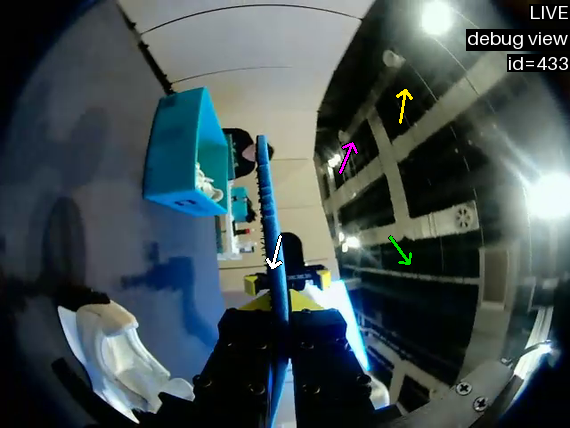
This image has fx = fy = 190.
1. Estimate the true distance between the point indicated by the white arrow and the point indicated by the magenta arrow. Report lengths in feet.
18.6 feet
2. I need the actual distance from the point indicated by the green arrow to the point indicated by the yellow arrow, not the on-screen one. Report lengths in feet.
12.8 feet
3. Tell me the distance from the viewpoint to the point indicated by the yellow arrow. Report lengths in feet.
9.1 feet
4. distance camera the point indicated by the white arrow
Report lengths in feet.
0.3 feet
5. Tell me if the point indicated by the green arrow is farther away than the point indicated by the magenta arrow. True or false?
False
